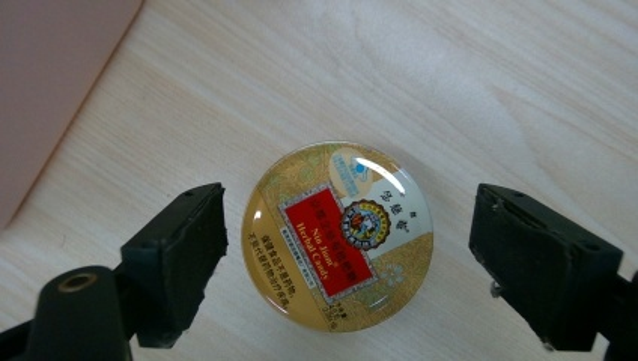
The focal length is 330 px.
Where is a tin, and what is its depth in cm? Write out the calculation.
Pixel: (339, 232)
Opposite edges: (243, 236), (432, 236)
Size in pixels = 432 − 243 = 189 px
Physical size ≈ 6.8 cm
Depth = focal length × physical size ÷ size in pixels = 330 × 6.8 ÷ 189 = 11.9 cm
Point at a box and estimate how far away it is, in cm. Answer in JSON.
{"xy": [51, 83], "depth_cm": 14.0}
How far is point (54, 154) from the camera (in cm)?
14.4
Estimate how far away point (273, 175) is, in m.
0.117
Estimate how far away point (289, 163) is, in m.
0.117
